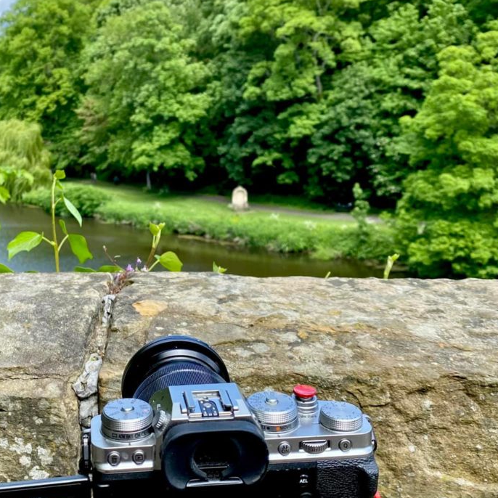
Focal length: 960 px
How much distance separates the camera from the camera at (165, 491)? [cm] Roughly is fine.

47 cm

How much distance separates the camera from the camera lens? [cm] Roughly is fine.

49 cm

